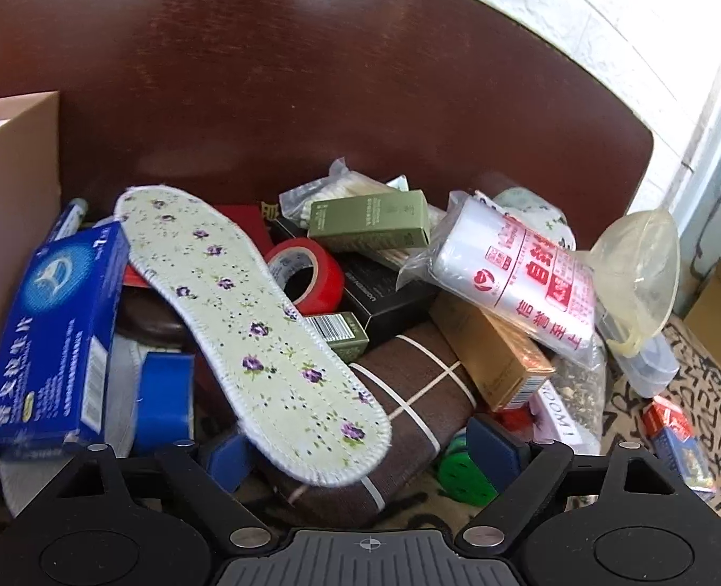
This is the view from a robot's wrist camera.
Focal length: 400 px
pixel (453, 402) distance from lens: 185mm
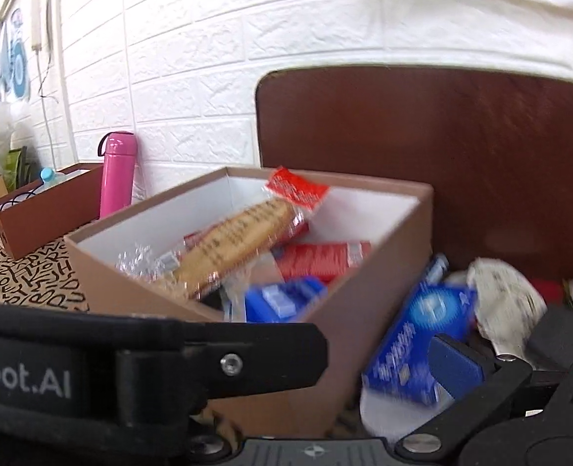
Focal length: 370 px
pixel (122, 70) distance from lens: 615mm
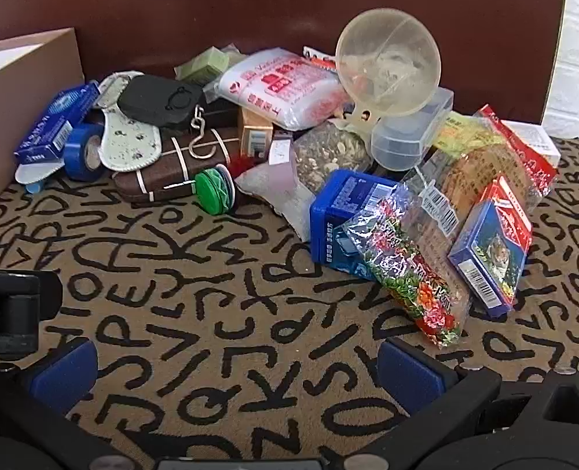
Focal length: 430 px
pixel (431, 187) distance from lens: 295mm
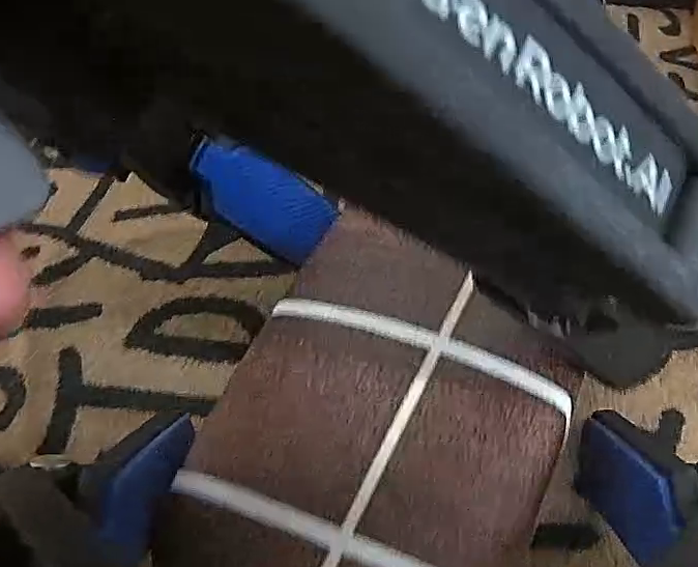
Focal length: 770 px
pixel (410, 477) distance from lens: 112mm
